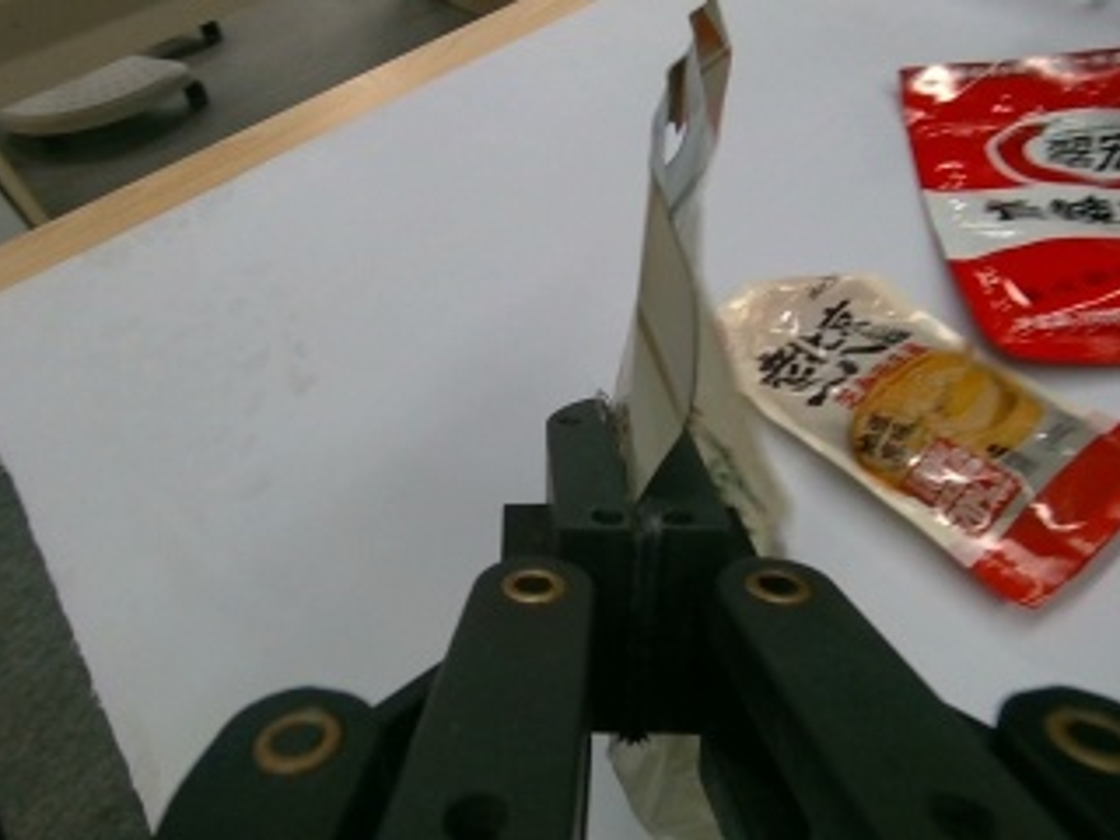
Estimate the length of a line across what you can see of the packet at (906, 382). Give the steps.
Physical size: about 15.4 cm
Edges: (775, 280), (1107, 538)
Size in pixels = sqrt((1107 - 775)^2 + (538 - 280)^2) = 420 px
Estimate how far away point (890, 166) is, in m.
0.384
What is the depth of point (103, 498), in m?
0.310
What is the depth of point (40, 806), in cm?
84.7
